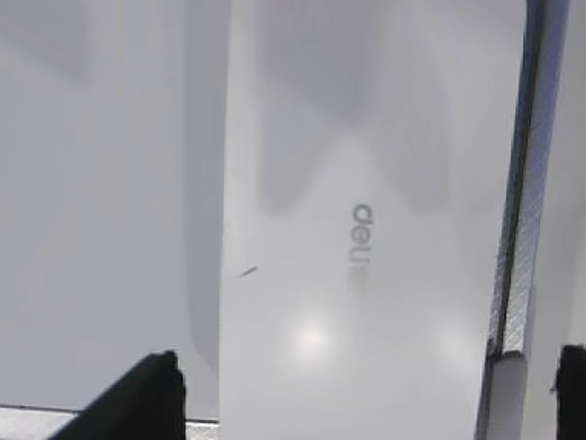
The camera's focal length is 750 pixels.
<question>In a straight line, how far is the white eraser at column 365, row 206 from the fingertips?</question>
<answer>Distance is 5.1 centimetres.</answer>
